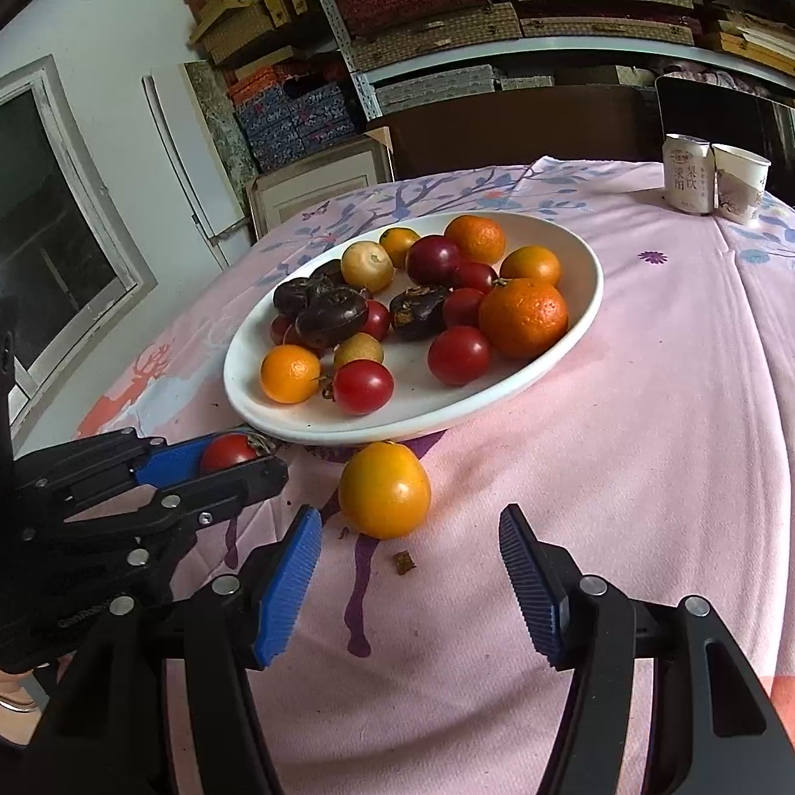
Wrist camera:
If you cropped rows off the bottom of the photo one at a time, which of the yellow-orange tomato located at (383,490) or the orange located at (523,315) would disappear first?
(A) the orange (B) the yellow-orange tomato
(B)
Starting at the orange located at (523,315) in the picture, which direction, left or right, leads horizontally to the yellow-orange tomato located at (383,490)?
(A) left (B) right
(A)
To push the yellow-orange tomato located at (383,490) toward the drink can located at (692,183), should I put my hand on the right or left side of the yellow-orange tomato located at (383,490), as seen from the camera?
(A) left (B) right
(A)
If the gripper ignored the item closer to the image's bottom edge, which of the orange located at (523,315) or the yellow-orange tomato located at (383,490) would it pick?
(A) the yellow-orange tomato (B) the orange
(B)
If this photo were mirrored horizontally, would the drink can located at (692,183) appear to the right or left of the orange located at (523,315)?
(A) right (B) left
(B)
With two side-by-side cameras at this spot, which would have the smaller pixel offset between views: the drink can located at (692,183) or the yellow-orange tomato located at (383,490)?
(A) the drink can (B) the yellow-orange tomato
(A)
